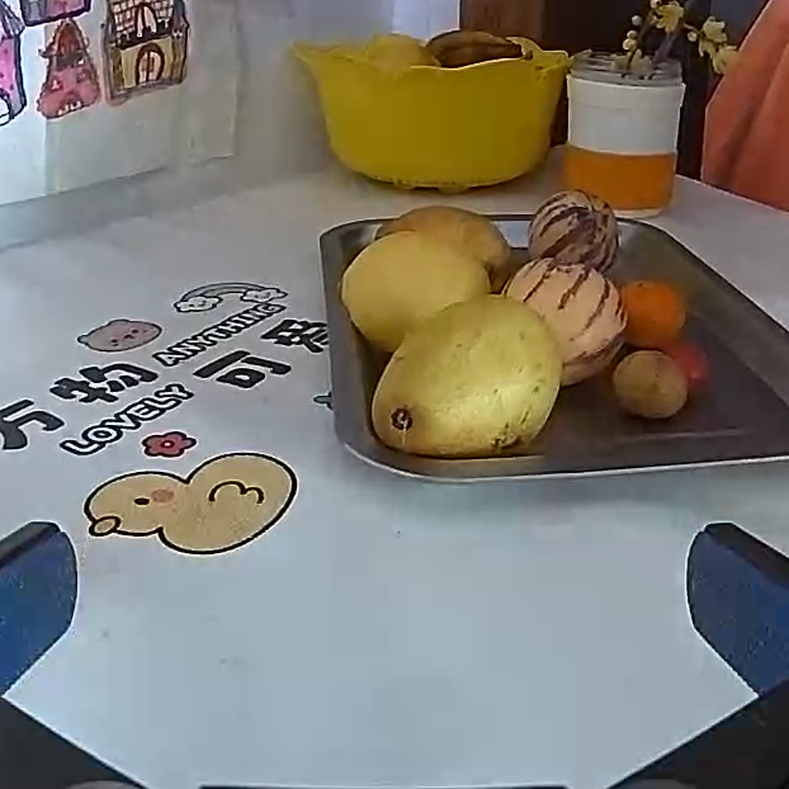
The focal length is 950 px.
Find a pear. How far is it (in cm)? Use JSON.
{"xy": [472, 382], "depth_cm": 30.0}
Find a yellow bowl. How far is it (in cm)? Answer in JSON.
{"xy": [423, 124], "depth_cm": 64.3}
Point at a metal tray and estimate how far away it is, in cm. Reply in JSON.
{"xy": [775, 400], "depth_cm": 36.7}
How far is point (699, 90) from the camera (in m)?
0.932
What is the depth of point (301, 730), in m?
0.205
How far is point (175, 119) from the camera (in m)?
0.621
